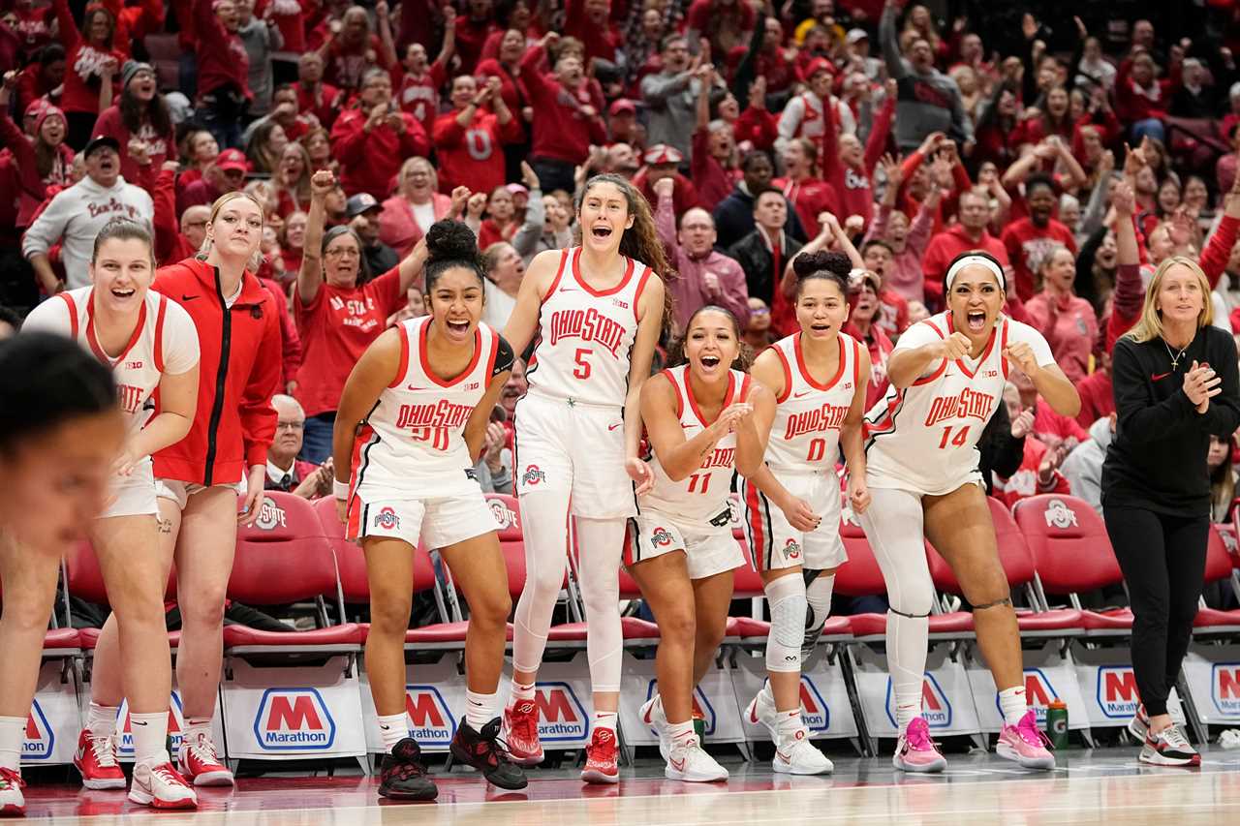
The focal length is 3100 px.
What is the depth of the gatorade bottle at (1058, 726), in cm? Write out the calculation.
Endpoints: (1057, 698), (1057, 749)
Actual size: about 25.5 cm
Apparent size = 749 - 698 = 51 px
Distance = focal length * actual size / apparent size = 3100 * 25.5 / 51 = 1550.0 cm
